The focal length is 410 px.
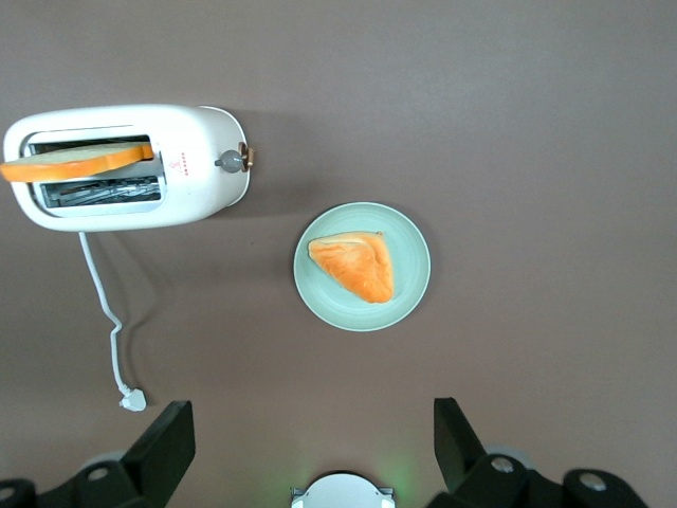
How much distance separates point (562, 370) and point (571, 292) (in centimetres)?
13.7

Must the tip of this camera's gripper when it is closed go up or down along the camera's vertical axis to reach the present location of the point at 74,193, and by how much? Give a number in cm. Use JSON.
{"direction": "up", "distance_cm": 12.1}

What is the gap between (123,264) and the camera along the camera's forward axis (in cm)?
62.2

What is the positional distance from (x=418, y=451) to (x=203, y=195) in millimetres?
568

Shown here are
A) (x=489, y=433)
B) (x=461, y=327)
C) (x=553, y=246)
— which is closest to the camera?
(x=553, y=246)

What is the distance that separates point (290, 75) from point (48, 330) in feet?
1.835

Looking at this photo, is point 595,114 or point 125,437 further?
point 125,437

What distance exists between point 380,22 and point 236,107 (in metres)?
0.219

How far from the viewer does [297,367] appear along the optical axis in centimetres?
66.8

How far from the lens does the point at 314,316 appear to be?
64.1 centimetres

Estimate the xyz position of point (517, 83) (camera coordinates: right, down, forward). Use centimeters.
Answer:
(23.2, -22.8, 53.7)

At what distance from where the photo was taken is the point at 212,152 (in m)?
0.428

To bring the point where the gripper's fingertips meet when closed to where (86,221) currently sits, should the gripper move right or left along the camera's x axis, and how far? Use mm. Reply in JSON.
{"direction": "left", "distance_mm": 270}

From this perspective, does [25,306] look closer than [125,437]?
Yes

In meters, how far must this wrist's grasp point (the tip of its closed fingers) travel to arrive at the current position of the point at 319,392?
0.555

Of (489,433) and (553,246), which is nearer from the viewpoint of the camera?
(553,246)

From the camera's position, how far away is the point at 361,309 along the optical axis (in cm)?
62.6

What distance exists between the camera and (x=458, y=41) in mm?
525

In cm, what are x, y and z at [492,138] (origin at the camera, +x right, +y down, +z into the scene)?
(20.5, -16.1, 55.8)

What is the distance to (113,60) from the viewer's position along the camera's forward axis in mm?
540

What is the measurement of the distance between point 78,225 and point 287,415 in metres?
0.441

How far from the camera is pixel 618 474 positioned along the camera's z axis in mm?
717

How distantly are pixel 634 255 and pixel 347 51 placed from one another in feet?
1.672

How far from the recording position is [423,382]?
0.671 meters

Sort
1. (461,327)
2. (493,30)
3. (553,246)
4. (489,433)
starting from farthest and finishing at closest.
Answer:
(489,433) > (461,327) > (553,246) > (493,30)

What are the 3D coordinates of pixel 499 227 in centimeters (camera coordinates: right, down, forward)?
(22.9, -4.1, 59.3)

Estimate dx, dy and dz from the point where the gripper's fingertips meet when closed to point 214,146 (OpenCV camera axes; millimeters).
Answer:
(-128, -169, 278)
